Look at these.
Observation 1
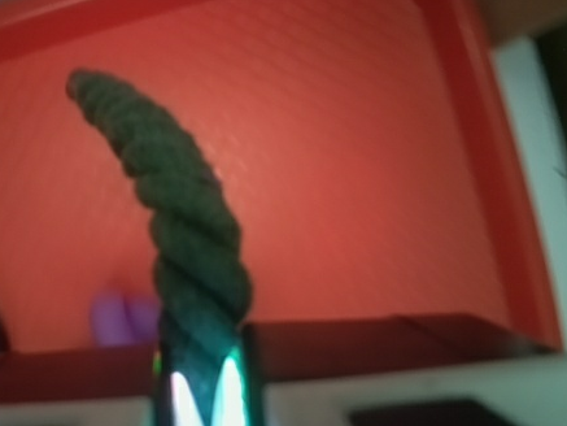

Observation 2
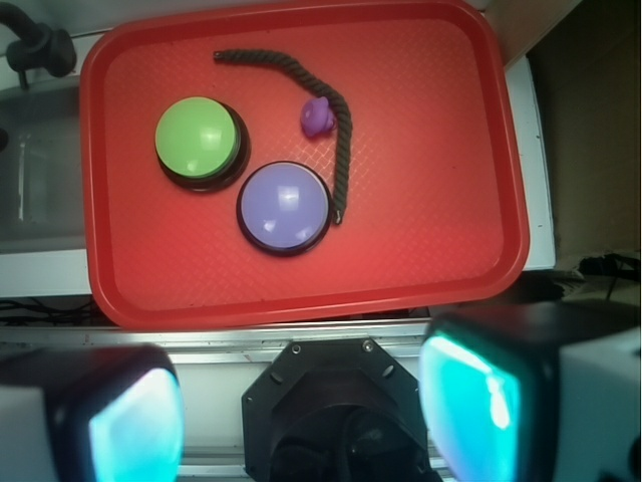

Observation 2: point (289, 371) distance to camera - 27.1cm
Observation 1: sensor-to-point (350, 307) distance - 21.5cm
